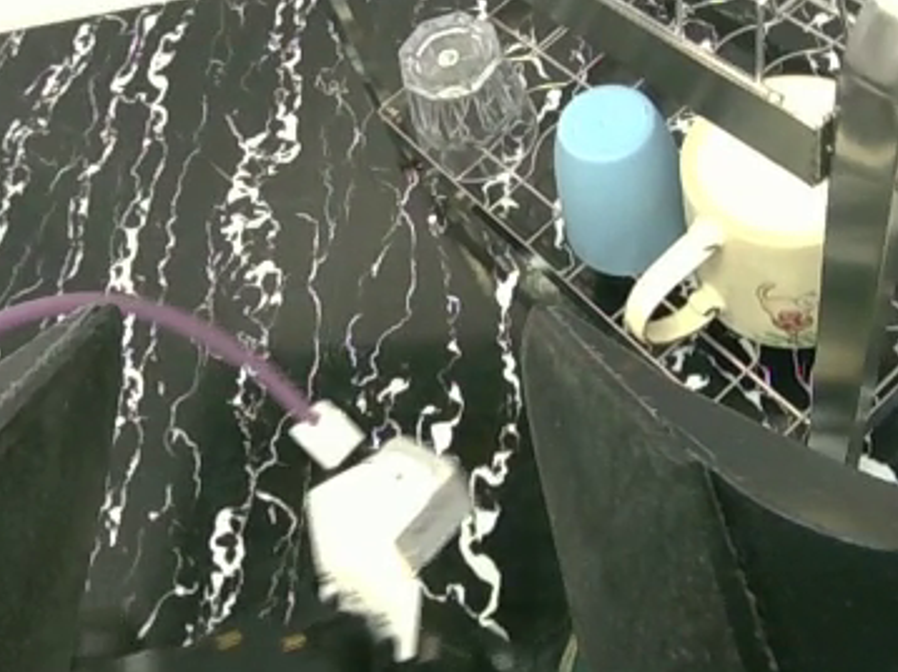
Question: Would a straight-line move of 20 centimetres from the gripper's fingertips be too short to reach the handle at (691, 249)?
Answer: yes

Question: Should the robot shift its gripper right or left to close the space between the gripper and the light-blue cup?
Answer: right

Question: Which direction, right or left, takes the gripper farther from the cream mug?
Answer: left

